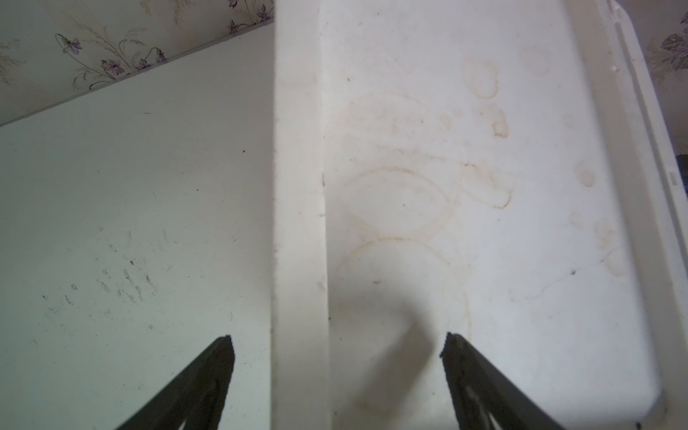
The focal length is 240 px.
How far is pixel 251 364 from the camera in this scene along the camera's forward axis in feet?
0.988

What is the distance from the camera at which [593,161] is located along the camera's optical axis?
132 mm

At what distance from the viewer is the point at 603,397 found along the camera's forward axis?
0.349ft

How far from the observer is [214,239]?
322 mm

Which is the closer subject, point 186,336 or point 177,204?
point 186,336

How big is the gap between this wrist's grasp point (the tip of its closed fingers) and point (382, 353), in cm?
1.7

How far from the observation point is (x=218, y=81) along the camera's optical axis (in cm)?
36.5

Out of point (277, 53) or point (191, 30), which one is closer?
point (277, 53)

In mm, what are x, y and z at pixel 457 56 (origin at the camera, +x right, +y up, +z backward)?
(63, 78, -129)

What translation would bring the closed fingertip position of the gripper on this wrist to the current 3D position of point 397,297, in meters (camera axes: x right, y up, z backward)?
(0.024, 0.017, -0.007)

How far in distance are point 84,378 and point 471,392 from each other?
40.4cm

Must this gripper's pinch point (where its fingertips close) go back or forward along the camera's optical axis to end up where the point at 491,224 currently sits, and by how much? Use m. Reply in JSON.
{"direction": "forward", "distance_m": 0.019}

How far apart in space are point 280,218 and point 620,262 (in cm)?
16.9

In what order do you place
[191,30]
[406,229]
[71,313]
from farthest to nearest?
[191,30] > [71,313] > [406,229]

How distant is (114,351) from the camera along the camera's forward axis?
282 mm

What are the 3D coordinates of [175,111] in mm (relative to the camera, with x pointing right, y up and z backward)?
(-236, 136, -346)

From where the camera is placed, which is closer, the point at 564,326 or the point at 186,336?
the point at 564,326

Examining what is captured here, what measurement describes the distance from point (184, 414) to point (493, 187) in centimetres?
14.4

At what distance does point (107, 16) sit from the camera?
11.86 inches

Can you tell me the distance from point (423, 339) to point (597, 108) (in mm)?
163

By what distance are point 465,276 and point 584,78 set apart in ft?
0.457

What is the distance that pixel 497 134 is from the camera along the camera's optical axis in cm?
12.5

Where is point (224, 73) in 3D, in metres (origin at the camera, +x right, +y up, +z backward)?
(-0.177, 0.198, -0.369)

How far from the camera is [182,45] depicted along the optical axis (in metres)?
0.375

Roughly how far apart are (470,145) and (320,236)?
0.093m

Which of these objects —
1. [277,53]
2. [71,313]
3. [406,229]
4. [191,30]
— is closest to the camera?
[277,53]

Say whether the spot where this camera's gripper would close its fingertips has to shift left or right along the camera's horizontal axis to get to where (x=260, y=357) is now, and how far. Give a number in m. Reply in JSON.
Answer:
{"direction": "left", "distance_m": 0.101}
